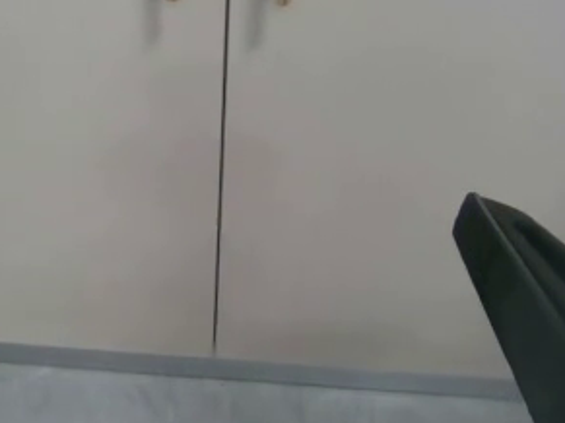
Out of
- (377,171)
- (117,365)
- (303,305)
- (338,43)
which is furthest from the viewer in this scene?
(117,365)

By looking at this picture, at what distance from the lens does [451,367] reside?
0.778m

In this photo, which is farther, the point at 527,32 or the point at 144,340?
the point at 144,340

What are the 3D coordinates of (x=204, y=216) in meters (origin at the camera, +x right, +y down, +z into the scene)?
(-0.080, 0.005, 0.629)

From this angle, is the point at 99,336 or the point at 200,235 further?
the point at 99,336

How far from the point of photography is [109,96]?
1.784 ft

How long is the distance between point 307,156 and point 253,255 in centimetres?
13.1

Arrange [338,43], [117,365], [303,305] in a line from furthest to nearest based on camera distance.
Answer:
[117,365] → [303,305] → [338,43]

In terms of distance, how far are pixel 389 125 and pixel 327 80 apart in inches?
2.82

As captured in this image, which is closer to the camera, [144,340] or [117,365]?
[144,340]

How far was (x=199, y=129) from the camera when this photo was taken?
0.569 meters

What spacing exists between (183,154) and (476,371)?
0.450 meters

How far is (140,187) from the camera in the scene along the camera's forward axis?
1.983 feet

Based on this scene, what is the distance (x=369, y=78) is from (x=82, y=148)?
26.5cm

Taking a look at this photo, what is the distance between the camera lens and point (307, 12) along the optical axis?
20.04 inches

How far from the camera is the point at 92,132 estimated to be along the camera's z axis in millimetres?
564

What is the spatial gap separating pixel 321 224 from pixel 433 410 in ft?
1.269

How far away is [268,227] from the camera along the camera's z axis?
641 mm

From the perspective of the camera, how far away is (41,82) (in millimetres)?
531

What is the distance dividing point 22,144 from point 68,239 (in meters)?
0.121

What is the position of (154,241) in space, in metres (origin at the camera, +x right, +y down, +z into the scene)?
(-0.136, 0.031, 0.647)

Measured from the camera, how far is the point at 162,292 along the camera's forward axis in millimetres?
693

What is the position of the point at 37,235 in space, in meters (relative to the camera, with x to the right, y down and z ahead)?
(-0.261, 0.025, 0.637)
